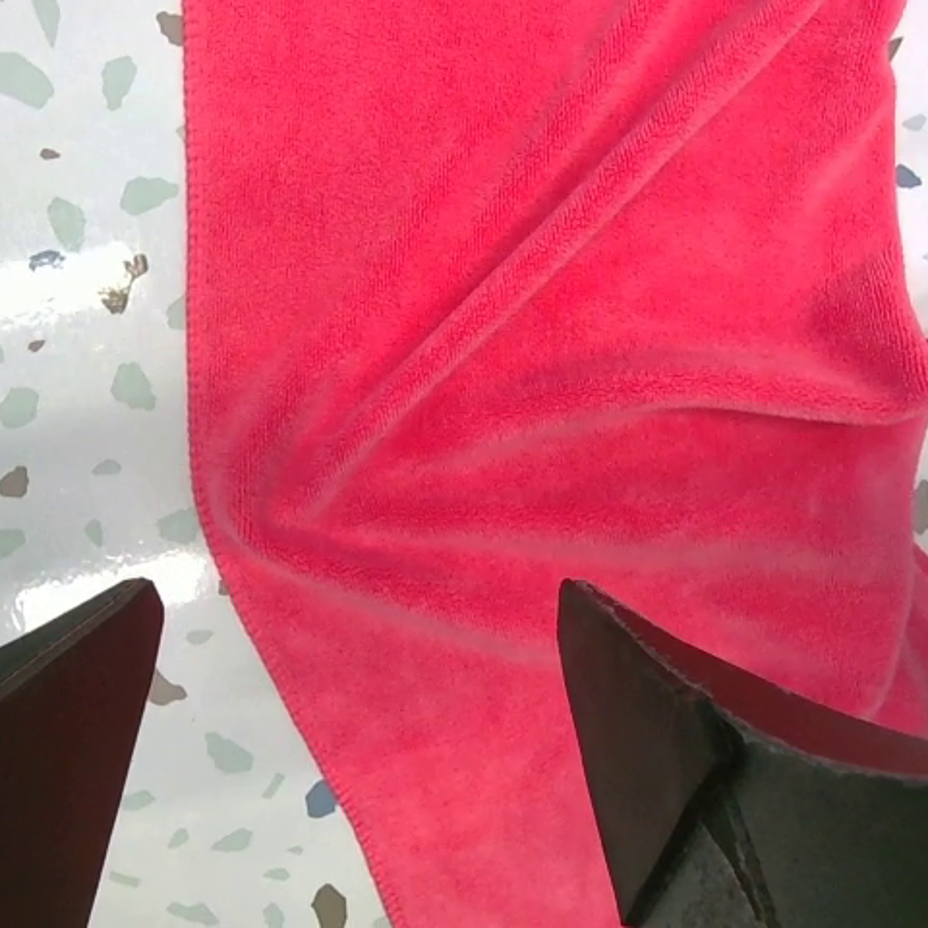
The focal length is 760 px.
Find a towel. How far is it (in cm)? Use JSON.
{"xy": [550, 310], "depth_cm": 24.5}
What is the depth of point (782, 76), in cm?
24.3
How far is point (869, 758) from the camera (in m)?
0.065
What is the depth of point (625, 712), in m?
0.107
